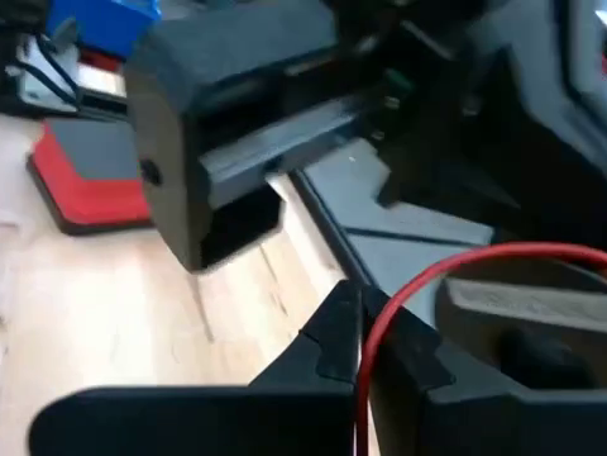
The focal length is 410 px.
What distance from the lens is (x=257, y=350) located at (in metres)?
0.342

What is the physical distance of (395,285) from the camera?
6.276 ft

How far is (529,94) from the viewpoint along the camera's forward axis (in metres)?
0.088

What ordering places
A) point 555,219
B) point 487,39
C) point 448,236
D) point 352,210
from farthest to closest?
point 448,236, point 352,210, point 555,219, point 487,39

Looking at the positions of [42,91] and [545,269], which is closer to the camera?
[545,269]

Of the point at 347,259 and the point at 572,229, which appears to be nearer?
the point at 572,229

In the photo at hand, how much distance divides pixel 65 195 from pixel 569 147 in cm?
36.5

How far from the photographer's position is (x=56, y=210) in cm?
35.4

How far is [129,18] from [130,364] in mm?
1626

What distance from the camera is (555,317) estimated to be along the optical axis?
98 mm

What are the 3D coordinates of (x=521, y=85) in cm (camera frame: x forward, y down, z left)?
(8.6, -3.1, -4.7)

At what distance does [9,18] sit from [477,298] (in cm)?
47.3

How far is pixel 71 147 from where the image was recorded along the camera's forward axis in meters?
0.358

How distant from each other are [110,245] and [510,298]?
0.341 m

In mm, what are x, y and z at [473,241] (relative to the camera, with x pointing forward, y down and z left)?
(2780, 92, -1178)

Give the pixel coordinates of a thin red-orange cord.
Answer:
(510, 251)

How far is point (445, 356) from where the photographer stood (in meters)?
0.066

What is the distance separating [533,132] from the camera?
0.092m
